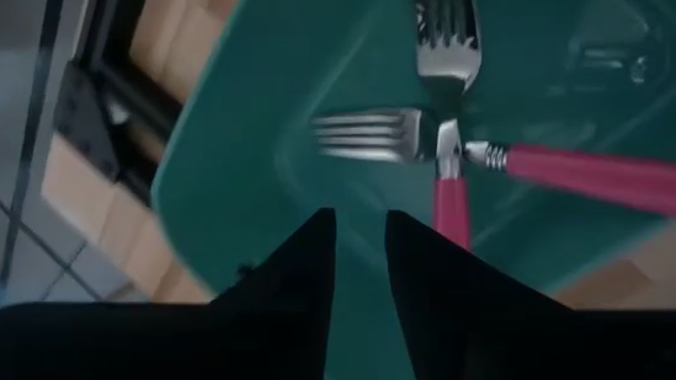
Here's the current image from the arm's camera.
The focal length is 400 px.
Relative to where the hand is now, is the red handle seen at (671, 190) left or right?
Answer: right
how far ahead along the gripper direction is the red handle seen at (671, 190)
Answer in millimetres.
Answer: 8 mm
What vertical jog, in the gripper's own frame, puts the fingertips in line with the red handle seen at (671, 190), in millimetres?
Answer: up 9 mm
